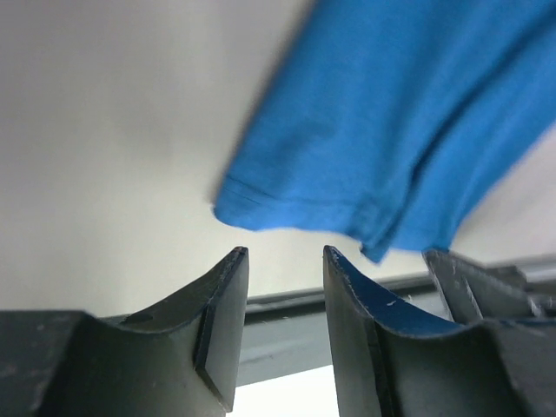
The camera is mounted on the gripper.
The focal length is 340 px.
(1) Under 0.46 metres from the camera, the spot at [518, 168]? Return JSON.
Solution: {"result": true}
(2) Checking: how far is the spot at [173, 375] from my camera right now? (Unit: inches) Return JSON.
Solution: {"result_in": 2}
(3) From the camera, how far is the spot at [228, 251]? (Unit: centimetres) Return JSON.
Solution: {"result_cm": 23}
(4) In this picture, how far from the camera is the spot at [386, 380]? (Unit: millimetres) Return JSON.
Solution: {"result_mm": 59}
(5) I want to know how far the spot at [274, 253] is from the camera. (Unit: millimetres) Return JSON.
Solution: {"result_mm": 249}
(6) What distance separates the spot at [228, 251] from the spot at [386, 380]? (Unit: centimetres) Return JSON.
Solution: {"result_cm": 18}
